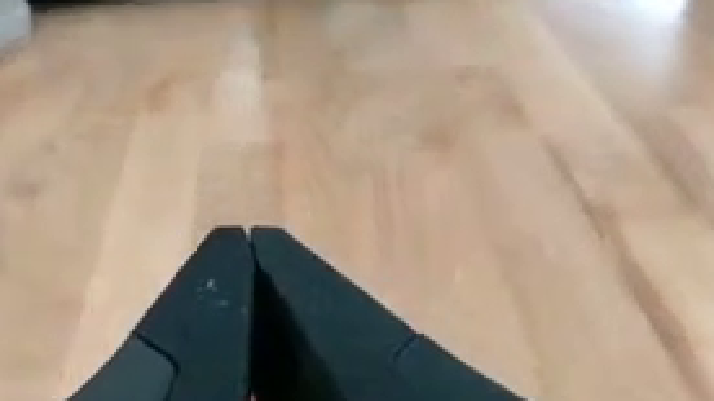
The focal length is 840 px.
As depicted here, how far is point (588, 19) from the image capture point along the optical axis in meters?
0.621

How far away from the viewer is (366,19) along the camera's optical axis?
0.649m

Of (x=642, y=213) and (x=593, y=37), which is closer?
(x=642, y=213)

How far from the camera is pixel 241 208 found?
1.424 ft

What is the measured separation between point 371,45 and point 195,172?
0.639ft

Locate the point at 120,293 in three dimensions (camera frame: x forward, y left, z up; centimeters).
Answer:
(37.8, 10.9, -4.3)

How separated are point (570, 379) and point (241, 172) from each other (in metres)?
0.208

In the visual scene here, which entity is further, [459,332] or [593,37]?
[593,37]

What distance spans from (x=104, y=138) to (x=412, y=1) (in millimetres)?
288

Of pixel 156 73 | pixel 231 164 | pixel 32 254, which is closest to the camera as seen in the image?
pixel 32 254

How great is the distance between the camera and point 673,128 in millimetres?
484

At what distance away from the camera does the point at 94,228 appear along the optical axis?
0.422 m

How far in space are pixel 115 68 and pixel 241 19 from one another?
0.388ft

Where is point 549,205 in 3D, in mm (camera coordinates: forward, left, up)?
(428, -89, -1)

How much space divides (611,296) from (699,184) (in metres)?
0.100

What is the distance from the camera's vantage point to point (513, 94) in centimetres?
52.9

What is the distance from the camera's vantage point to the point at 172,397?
63 millimetres

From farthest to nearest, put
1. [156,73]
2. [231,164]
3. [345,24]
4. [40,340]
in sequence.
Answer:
[345,24], [156,73], [231,164], [40,340]

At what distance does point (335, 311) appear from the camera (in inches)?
3.21

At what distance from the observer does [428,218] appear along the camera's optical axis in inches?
16.55

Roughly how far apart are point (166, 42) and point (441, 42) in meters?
0.206

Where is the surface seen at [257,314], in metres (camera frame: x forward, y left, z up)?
(0.084, 0.010, -0.011)

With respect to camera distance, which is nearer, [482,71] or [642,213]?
[642,213]
